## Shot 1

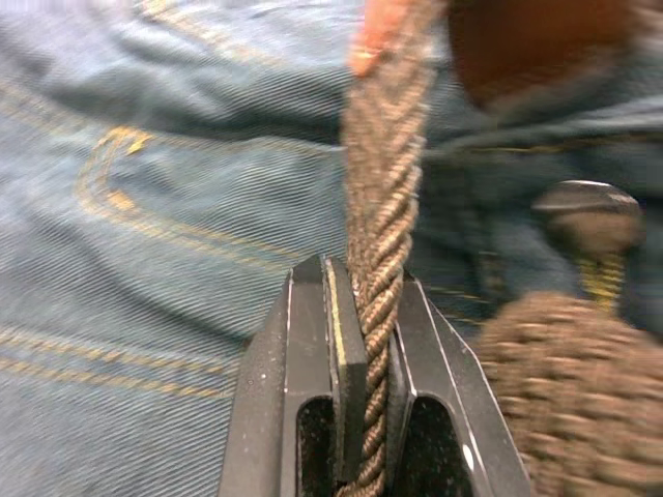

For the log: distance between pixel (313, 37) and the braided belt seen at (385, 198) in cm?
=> about 14.6 cm
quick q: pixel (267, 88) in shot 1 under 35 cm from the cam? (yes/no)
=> yes
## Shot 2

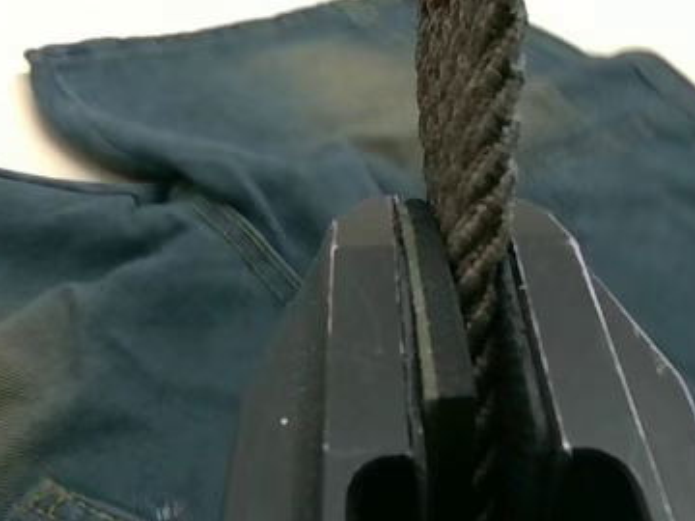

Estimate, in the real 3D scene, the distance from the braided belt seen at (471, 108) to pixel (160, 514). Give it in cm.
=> about 17.8 cm
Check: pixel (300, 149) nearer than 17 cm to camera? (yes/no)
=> no
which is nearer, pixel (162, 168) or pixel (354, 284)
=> pixel (354, 284)
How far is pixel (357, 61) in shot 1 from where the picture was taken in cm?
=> about 6.9 cm
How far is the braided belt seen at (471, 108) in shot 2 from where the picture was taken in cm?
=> about 7.1 cm
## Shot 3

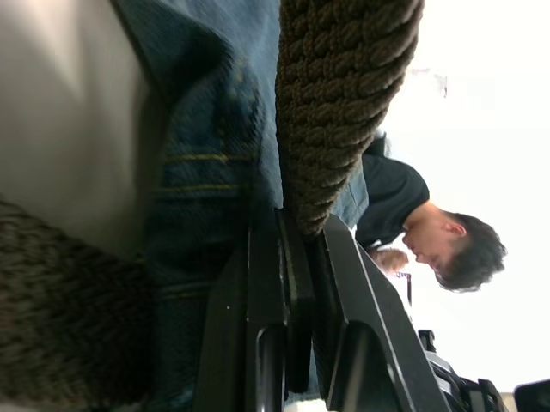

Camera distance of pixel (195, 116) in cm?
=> about 8.6 cm
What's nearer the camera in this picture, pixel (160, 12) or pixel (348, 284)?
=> pixel (348, 284)
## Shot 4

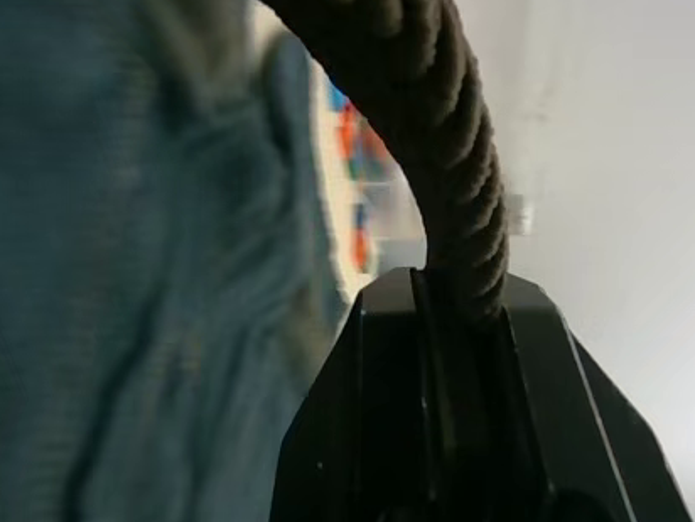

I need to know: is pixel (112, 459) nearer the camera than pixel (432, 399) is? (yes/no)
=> no
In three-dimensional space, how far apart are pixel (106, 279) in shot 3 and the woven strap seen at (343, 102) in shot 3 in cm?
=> about 6.7 cm
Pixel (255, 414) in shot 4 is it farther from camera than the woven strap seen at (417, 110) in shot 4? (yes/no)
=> yes
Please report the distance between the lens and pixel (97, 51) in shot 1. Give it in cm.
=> about 17.4 cm
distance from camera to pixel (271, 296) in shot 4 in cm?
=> about 38.6 cm
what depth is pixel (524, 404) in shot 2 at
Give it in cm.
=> about 6.2 cm
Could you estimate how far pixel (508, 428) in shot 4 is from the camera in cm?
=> about 6.3 cm
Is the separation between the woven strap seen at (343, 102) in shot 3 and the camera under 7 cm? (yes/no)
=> yes
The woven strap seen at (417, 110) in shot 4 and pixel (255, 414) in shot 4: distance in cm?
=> about 32.3 cm
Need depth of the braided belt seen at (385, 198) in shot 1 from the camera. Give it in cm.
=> about 6.5 cm
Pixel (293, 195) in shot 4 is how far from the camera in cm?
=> about 40.5 cm
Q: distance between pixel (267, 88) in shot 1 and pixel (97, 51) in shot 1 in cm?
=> about 8.5 cm
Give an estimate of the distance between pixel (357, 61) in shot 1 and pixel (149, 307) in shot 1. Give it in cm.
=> about 7.8 cm
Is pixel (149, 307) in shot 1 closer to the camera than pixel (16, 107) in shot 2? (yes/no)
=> yes
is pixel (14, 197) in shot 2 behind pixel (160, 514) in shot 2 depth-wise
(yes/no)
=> yes
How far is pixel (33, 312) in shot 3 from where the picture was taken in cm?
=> about 6.7 cm
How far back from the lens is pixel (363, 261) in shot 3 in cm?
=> about 6.8 cm
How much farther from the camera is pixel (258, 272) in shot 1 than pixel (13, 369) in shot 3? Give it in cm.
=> 4.7 cm
